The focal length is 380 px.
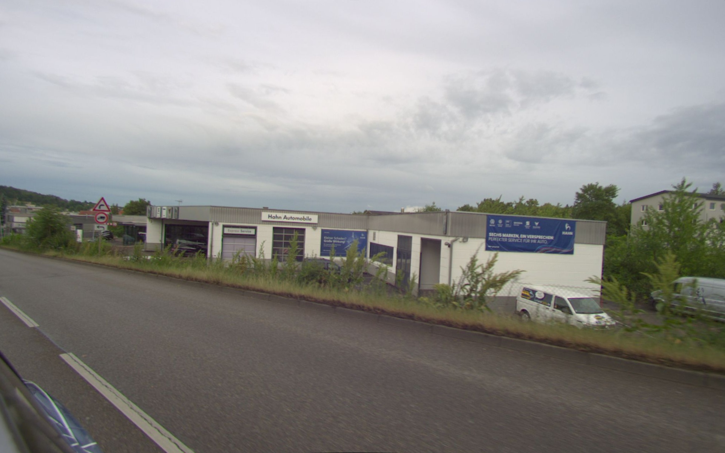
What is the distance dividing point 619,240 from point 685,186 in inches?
246

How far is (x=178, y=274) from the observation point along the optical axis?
1144 cm

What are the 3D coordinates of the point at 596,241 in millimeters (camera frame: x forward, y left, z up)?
(22866, -14566, -960)

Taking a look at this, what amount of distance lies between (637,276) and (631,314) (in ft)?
30.7

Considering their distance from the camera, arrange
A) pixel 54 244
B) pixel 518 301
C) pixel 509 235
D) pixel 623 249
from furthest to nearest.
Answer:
pixel 623 249, pixel 54 244, pixel 509 235, pixel 518 301

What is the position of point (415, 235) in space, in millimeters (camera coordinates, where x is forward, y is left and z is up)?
(25552, -3994, -679)

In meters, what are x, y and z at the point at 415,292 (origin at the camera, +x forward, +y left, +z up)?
(25.31, -3.94, -4.37)

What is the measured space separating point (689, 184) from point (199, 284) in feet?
108

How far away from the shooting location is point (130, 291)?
9.63 m

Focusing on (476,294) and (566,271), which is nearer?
(476,294)

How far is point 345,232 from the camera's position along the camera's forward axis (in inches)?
1457

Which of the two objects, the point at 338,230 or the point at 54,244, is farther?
the point at 338,230

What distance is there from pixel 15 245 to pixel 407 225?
36926 mm

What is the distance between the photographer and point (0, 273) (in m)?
14.4

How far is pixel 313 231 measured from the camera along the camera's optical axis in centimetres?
3629

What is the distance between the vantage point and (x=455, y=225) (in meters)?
20.8

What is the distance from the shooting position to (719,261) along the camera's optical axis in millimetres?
24853

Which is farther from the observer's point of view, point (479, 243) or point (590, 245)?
point (590, 245)

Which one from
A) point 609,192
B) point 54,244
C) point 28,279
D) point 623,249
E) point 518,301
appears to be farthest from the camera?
point 609,192

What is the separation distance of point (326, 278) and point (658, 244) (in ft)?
98.7

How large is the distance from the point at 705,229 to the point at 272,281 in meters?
36.0

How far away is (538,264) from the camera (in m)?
22.1

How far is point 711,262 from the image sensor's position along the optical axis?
25.6m
